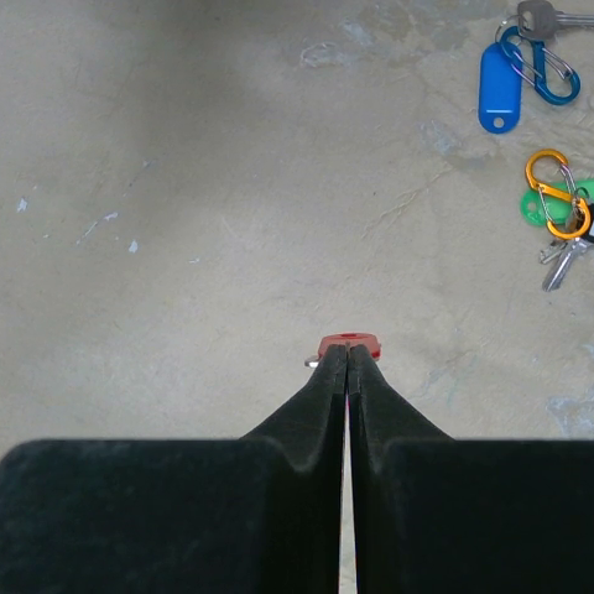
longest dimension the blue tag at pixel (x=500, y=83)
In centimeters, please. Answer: It's 4.3 cm long.
